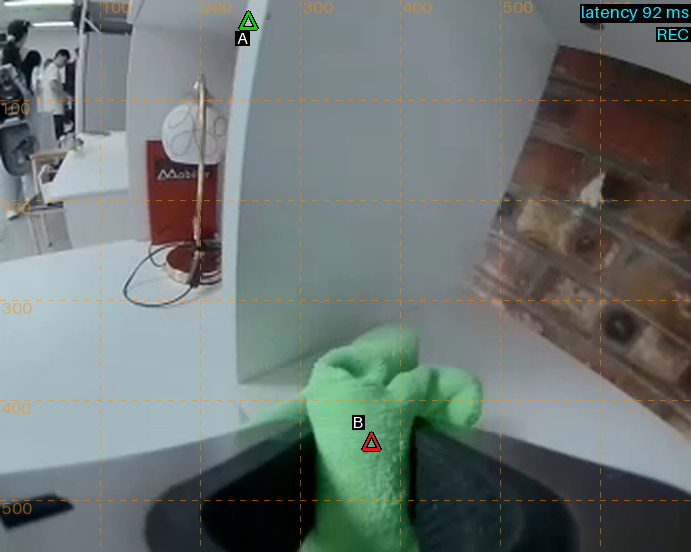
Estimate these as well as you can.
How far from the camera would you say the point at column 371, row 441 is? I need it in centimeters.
Looking through the camera, the point at column 371, row 441 is about 9.4 centimetres away.
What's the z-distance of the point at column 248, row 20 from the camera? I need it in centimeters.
Looking through the camera, the point at column 248, row 20 is about 6.8 centimetres away.
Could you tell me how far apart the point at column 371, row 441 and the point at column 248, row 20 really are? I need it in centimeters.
From the point at column 371, row 441 to the point at column 248, row 20 it is 13.6 centimetres.
